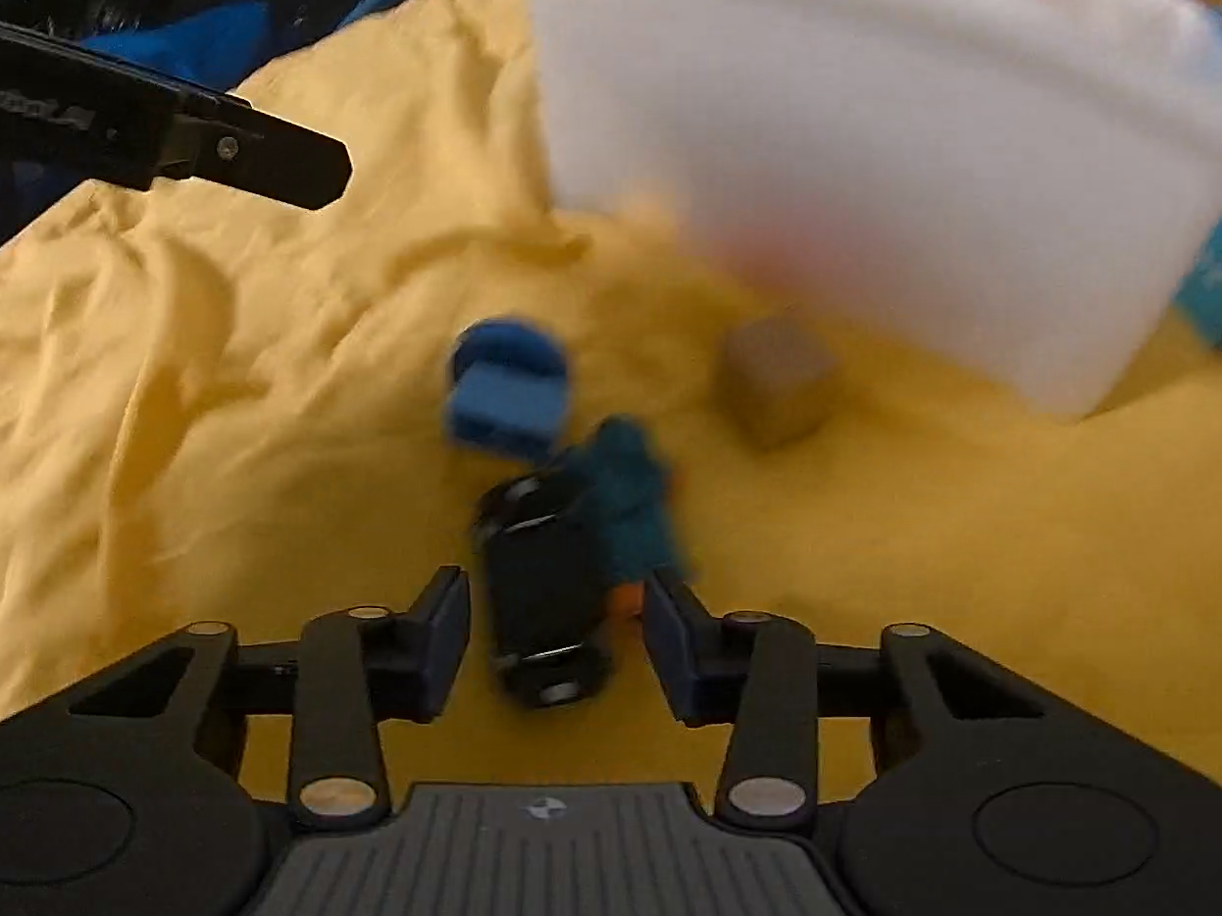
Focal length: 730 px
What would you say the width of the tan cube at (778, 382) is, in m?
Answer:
Roughly 0.037 meters
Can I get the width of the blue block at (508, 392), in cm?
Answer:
Roughly 3.7 centimeters
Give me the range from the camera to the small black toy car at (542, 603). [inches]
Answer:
Roughly 6.8 inches
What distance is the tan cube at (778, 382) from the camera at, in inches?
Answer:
Roughly 8.2 inches
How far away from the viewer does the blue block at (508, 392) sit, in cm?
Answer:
Roughly 20.8 centimeters
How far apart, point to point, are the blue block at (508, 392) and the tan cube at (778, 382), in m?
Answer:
Roughly 0.079 meters
